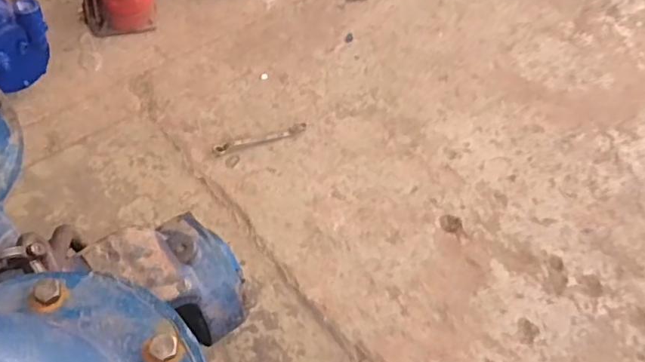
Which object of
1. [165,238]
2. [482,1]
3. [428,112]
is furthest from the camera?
[482,1]

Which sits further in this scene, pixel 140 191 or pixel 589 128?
pixel 589 128

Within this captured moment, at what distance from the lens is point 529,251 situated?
1084mm

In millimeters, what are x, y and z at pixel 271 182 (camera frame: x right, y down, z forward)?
(-101, 5, 1074)

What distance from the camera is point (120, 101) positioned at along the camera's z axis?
3.722 feet

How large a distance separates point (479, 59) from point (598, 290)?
0.532 metres

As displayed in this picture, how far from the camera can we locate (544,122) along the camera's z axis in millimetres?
1265

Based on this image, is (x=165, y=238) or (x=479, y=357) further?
(x=479, y=357)

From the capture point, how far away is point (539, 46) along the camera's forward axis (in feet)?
4.499

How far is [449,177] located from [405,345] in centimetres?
35.7

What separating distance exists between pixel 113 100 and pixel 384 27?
24.37 inches

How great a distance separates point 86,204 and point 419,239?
602 millimetres

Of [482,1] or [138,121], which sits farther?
[482,1]

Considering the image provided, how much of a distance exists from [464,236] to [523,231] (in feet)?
0.362

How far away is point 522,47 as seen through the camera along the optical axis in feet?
4.482

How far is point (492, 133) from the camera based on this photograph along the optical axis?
4.003ft

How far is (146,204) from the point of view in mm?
1008

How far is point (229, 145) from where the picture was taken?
43.18 inches

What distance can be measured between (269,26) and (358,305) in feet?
2.284

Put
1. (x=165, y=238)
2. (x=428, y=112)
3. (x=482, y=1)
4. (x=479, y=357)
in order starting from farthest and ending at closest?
(x=482, y=1)
(x=428, y=112)
(x=479, y=357)
(x=165, y=238)

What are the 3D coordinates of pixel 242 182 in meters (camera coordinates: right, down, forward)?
(-0.156, 0.005, 1.065)

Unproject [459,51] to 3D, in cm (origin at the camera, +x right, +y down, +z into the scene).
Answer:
(27.3, -26.7, 132.5)

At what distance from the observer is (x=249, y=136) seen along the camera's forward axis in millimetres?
1121
